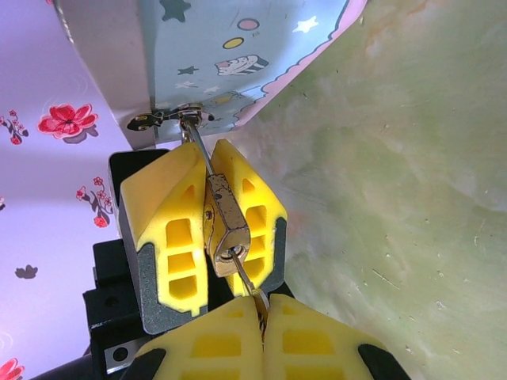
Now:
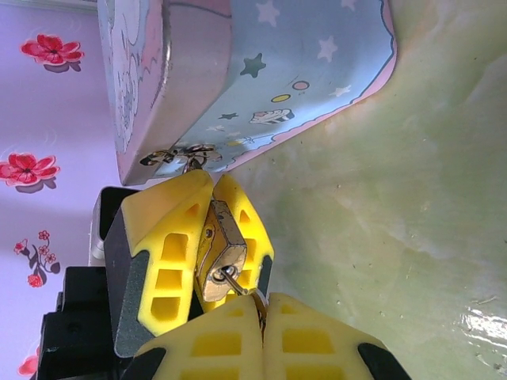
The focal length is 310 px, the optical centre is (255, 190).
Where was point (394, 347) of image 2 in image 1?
[453, 310]
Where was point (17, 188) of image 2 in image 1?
[64, 139]
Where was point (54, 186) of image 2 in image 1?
[96, 134]
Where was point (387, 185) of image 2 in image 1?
[453, 126]
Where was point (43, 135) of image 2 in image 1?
[75, 84]
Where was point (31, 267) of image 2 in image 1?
[94, 210]
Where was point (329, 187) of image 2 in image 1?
[374, 127]
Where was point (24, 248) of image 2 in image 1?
[84, 194]
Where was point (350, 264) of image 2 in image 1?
[401, 216]
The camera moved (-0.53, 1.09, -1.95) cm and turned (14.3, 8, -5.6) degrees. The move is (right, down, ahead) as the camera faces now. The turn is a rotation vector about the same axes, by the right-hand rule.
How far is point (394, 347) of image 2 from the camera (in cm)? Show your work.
Match in image 1: (453, 310)
Lens distortion: small
With the camera's turn undone = (453, 310) rotated by (-14.3, -8, 5.6) degrees = (403, 415)
Shift in y = 415 - 347 = 68 px
Pixels from centre = 415 - 190 = 225 px
Depth = (focal length * move down - pixels from centre * move ahead) / shift = (310 * 1.09 - 225 * (-1.95)) / 68 = (337.9 - (-438.75)) / 68 = 776.65 / 68 = 11.4 cm
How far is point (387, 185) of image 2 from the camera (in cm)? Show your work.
Match in image 1: (453, 126)
Lens distortion: small
With the camera's turn undone = (453, 126) rotated by (-14.3, -8, 5.6) degrees = (396, 222)
Shift in y = 222 - 185 = 37 px
Pixels from centre = 222 - 190 = 32 px
Depth = (focal length * move down - pixels from centre * move ahead) / shift = (310 * 1.09 - 32 * (-1.95)) / 37 = (337.9 - (-62.4)) / 37 = 400.3 / 37 = 10.8 cm
